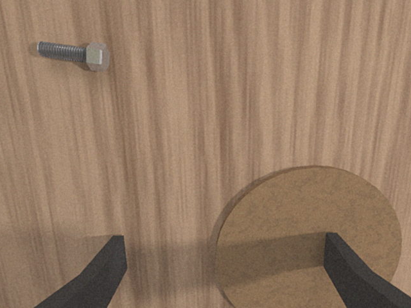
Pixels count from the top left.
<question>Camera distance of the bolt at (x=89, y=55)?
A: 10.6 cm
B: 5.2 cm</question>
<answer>A</answer>
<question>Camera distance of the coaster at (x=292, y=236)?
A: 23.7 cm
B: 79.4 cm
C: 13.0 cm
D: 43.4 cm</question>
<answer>C</answer>
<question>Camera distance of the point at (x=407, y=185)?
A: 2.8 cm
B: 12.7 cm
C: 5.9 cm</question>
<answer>B</answer>
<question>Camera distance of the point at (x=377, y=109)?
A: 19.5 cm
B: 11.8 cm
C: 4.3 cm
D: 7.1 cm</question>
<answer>B</answer>
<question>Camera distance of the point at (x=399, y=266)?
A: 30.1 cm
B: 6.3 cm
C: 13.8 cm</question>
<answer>C</answer>
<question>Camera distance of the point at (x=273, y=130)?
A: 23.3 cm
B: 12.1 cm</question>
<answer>B</answer>
